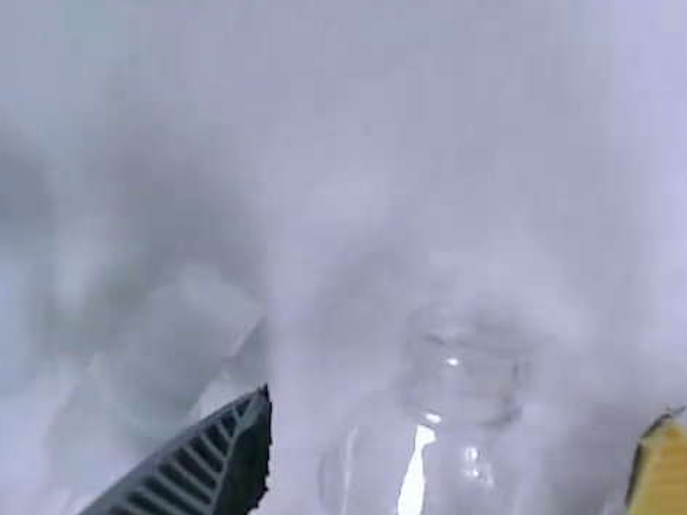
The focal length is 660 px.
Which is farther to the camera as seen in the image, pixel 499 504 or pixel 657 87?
pixel 499 504

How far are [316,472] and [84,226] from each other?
2.62 inches

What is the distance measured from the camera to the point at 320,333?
117mm

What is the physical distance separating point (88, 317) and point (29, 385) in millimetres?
18

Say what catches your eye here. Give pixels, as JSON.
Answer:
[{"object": "uncapped clear bottle", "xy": [430, 495]}]

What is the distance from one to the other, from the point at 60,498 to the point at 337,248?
0.266 feet

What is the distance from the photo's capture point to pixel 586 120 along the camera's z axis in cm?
9.9

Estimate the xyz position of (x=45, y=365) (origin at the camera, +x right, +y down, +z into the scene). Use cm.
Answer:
(-5.5, 2.0, 11.9)

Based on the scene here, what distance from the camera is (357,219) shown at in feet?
0.35

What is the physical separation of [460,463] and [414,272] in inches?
1.73

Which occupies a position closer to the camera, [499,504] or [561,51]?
[561,51]

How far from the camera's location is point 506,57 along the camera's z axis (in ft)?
0.31

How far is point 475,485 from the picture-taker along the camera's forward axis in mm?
133

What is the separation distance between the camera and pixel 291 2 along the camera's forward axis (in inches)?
3.57

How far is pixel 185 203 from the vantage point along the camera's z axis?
0.10 meters

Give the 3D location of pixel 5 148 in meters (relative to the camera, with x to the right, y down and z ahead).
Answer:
(-0.053, -0.017, 0.101)

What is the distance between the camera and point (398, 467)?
0.13 meters
